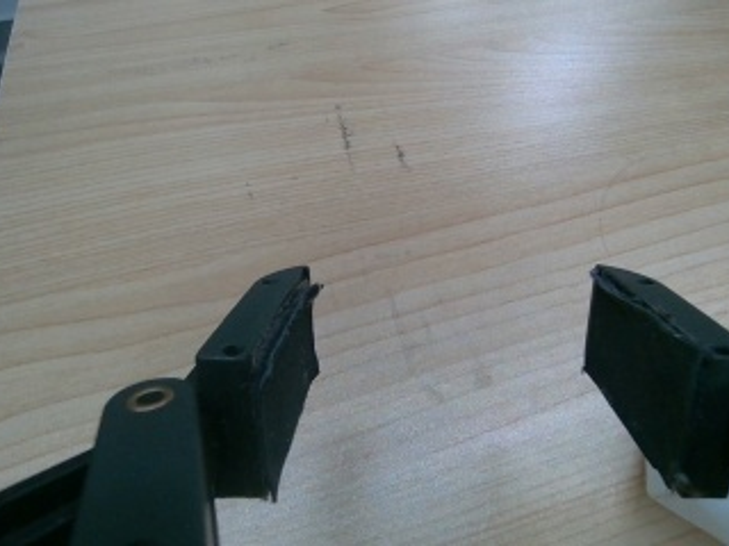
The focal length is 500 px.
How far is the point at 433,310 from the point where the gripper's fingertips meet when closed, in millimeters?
56

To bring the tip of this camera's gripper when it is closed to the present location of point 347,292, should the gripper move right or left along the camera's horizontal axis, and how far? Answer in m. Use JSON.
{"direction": "left", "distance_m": 0.023}

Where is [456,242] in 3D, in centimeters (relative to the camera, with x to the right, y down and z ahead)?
(3.5, -1.1, 18.3)

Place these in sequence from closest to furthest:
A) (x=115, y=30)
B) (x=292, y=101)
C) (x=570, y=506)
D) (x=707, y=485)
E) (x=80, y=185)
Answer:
(x=707, y=485), (x=570, y=506), (x=80, y=185), (x=292, y=101), (x=115, y=30)

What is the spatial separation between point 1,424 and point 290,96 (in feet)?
0.550

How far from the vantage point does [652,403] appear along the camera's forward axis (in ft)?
0.258

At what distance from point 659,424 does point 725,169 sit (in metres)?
0.172

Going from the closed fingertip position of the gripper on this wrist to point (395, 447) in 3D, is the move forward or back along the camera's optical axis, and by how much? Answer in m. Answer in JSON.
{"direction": "forward", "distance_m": 0.032}

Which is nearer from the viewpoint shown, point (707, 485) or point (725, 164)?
point (707, 485)

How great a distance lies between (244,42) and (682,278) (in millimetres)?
231

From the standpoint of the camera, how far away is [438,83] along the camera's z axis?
23.4cm

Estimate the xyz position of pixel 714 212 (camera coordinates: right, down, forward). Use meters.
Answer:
(0.138, -0.024, 0.184)

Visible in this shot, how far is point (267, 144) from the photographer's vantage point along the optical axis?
0.217 m

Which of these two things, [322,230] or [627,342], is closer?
[627,342]

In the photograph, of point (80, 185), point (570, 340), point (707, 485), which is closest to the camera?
point (707, 485)

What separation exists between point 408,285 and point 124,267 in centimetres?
10.4

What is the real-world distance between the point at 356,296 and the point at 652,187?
129mm

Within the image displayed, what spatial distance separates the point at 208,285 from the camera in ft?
0.589

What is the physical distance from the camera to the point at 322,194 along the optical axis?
0.200 meters

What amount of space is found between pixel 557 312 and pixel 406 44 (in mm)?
163

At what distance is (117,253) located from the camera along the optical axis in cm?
19.0

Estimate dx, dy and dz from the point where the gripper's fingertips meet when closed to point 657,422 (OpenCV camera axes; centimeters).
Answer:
(3.1, 1.7, -3.5)

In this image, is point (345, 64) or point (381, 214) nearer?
point (381, 214)

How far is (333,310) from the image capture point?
17.1cm

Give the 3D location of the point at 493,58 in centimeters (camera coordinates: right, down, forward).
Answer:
(6.4, -10.8, 24.3)

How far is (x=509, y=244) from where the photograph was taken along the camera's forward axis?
0.594 ft

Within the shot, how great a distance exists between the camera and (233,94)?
236 mm
